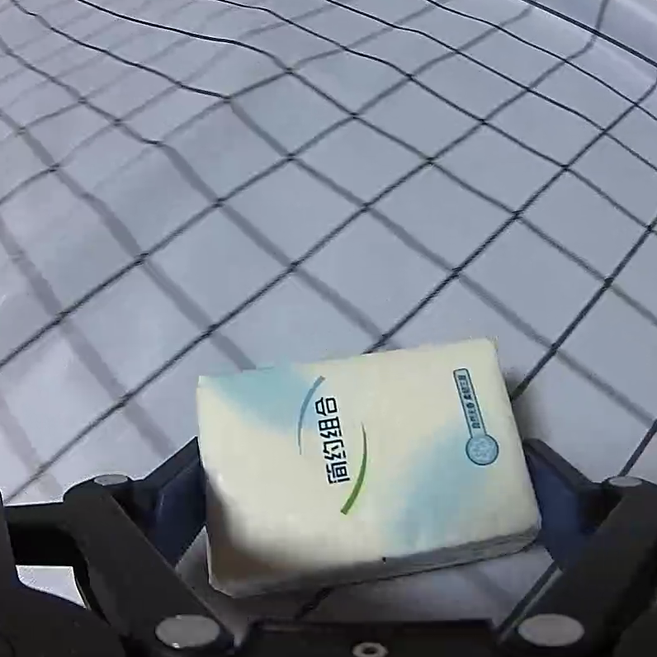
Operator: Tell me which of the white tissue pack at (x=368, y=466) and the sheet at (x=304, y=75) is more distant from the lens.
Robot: Checking the white tissue pack at (x=368, y=466) against the sheet at (x=304, y=75), the farther from the camera turns out to be the sheet.
